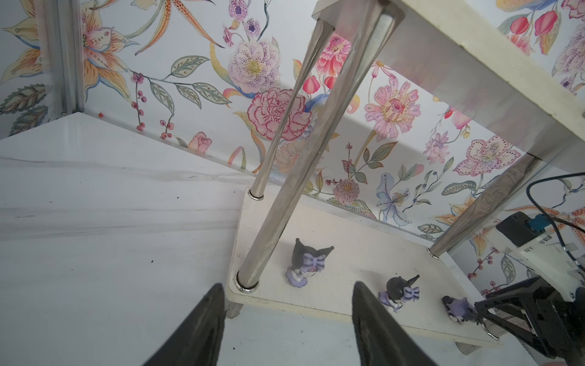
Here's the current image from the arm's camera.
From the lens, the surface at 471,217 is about 450 mm away.
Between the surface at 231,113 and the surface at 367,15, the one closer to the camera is the surface at 367,15.
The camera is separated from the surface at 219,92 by 491 mm.
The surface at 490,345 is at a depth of 350 mm.
